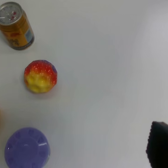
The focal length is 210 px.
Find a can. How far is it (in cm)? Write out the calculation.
Position in the image: (14, 30)
Opposite edges: (3, 33), (27, 18)
Size in the image = √((27 − 3)² + (33 − 18)²) = 28 px
True size ≈ 5.7 cm
Distance from the camera = focal length × true size / size in the image = 210 × 5.7 / 28 = 42.8 cm
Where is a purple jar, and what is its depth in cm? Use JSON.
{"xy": [27, 148], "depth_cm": 32.9}
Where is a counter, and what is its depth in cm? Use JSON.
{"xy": [108, 70], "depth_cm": 44.8}
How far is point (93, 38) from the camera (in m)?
0.488
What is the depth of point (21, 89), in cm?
45.6
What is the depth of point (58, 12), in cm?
53.8
